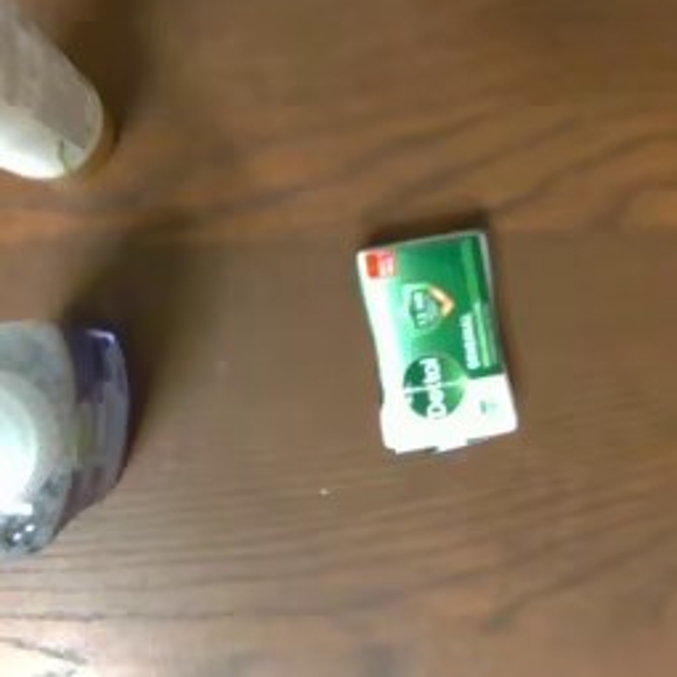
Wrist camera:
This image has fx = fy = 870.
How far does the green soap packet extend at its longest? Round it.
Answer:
About 9 centimetres
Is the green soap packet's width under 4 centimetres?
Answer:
No
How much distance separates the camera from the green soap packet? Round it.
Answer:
About 36 centimetres
